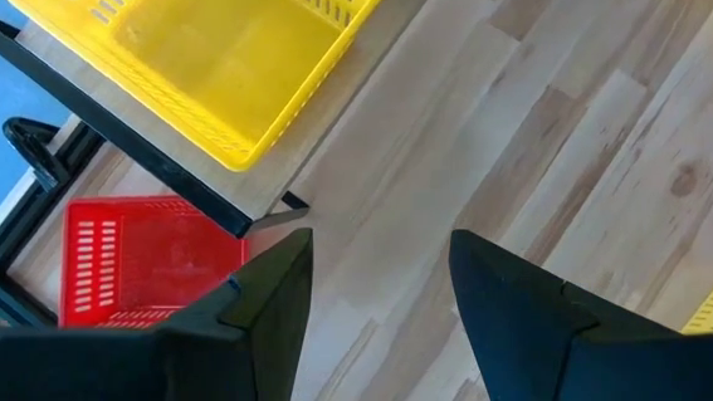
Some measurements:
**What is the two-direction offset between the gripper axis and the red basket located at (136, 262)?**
Move 0.216 m to the left and 0.150 m down.

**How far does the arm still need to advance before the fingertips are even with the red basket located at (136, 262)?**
0.236 m in the pointing direction.

